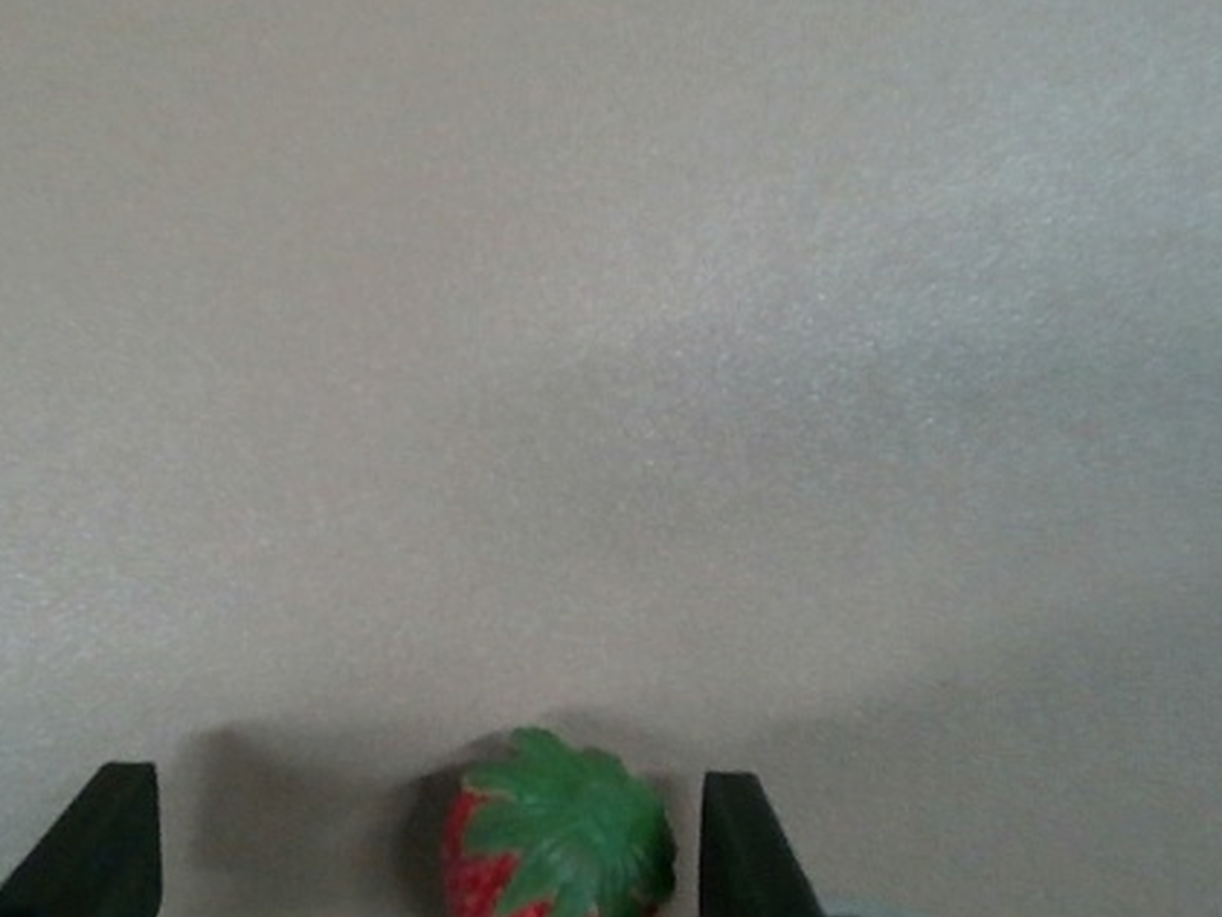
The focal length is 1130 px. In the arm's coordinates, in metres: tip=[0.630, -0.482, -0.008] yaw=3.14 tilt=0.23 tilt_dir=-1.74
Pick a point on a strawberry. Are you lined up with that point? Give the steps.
Strawberry: at (558, 837)
Spot straight below the gripper: (429, 852)
Offset right in the picture ≈ 0.017 m
Offset up in the picture ≈ 0.009 m
Picture right, in the arm's axes = (cos(yaw), sin(yaw)) = (cos(3.14), sin(3.14)) = (-1.000, 0.002)
Picture up, in the arm's axes = (-sin(yaw), cos(yaw)) = (-0.002, -1.000)
Move = offset right · picture right + offset up · picture up = 0.017 · (-1.000, 0.002) + 0.009 · (-0.002, -1.000) = (-0.017, -0.009) m
Target = tip + move = (0.630, -0.482) + (-0.017, -0.009) = (0.613, -0.491) m
Distance to move = √((-0.017)² + (-0.009)²) = 0.019 m
Lined up (within 0.02 m)? 0.019 < 0.02, so yes
